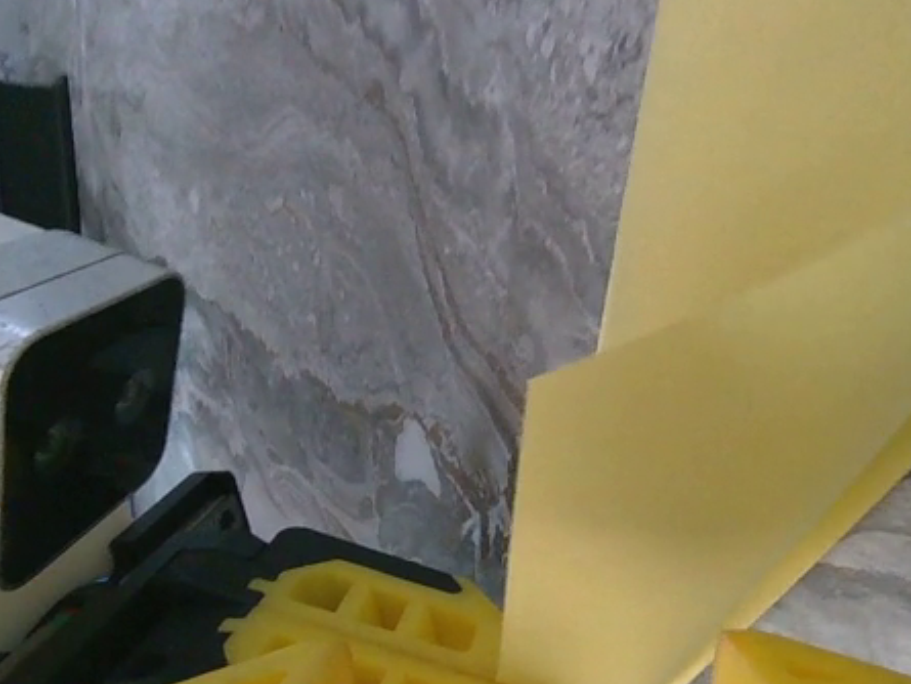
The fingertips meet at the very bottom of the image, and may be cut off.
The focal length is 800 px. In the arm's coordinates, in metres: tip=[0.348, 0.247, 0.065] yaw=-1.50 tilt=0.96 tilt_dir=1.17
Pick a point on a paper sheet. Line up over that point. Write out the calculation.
Paper sheet: at (907, 140)
Where the gripper would land: (742, 600)
Offset right in the image ≈ 0.022 m
Offset up in the image ≈ 0.063 m
Image right, in the arm's axes = (cos(yaw), sin(yaw)) = (cos(-1.50), sin(-1.50)) = (0.071, -0.997)
Image up, in the arm's axes = (-sin(yaw), cos(yaw)) = (0.997, 0.071)
Move = offset right × image right + offset up × image up = 0.022 × (0.071, -0.997) + 0.063 × (0.997, 0.071) = (0.064, -0.017) m
Target = tip + move = (0.348, 0.247) + (0.064, -0.017) = (0.412, 0.230) m
Length of the move = √(0.064² + (-0.017)²) = 0.066 m
Lined up already (within 0.02 m)? 0.066 ≥ 0.02, so no
